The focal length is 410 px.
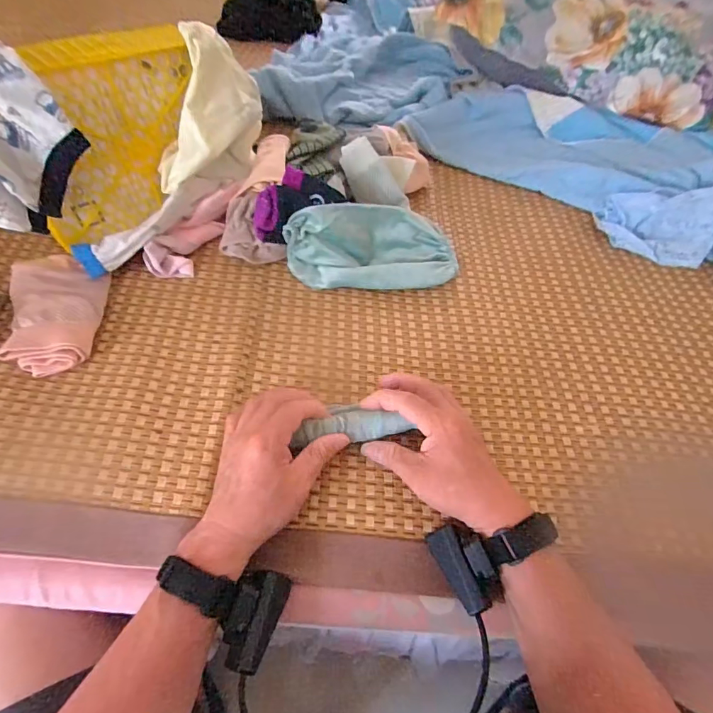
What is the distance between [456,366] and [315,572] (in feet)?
0.903

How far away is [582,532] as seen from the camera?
0.399m

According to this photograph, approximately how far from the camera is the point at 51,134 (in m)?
0.423

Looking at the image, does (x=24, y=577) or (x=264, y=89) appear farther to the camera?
(x=264, y=89)

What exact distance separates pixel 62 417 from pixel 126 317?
0.139 metres

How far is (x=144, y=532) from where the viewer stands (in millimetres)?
386

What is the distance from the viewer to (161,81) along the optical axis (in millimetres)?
494

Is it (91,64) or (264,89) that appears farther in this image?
(264,89)

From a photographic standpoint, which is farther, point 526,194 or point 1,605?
point 526,194

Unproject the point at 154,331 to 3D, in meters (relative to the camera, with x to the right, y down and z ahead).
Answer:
(-0.246, -0.031, 0.504)

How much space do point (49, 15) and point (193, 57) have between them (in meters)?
1.201

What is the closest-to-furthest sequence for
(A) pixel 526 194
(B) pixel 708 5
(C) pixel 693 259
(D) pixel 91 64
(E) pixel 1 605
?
(E) pixel 1 605 < (D) pixel 91 64 < (C) pixel 693 259 < (A) pixel 526 194 < (B) pixel 708 5

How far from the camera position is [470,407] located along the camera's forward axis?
0.473 metres

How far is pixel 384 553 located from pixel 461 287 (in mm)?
363

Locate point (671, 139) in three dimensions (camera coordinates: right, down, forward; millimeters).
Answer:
(597, -411, 784)

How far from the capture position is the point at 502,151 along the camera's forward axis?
0.790 m

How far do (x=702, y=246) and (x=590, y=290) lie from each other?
0.210 meters

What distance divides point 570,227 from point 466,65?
534 millimetres

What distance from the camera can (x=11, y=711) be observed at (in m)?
0.348

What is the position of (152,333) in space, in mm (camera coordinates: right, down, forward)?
(-247, -28, 501)

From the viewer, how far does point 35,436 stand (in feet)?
1.395

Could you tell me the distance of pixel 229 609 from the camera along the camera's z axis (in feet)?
1.051

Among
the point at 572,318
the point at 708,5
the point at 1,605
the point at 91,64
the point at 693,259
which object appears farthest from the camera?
the point at 708,5
